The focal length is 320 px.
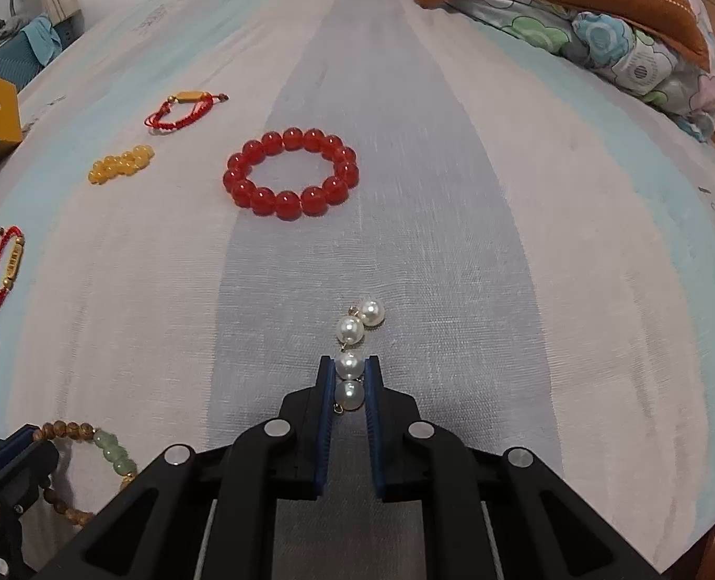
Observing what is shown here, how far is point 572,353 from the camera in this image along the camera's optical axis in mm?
126

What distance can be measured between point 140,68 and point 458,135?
1.572ft

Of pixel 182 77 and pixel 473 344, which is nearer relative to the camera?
pixel 473 344

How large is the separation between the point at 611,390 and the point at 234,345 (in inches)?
7.05

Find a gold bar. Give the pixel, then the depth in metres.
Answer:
(189,96), 0.217 metres

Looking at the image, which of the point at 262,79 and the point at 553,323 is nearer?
the point at 553,323

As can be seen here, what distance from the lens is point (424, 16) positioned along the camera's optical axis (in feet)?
1.43

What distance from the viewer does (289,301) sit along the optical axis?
13.5cm

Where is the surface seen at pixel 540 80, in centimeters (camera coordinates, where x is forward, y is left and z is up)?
(30.0, -23.8, 27.0)

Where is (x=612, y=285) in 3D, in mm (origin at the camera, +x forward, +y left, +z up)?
(145, -150, 3)

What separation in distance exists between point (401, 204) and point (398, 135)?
0.07 metres

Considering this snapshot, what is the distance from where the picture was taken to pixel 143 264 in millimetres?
140

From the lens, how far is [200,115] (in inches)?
8.04

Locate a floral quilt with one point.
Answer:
(603, 38)

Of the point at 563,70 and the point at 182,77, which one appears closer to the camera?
the point at 182,77

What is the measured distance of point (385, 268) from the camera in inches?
5.68

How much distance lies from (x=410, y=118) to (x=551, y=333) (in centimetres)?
17.2

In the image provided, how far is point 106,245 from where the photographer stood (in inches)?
5.67

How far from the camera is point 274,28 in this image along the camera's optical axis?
1.189 ft
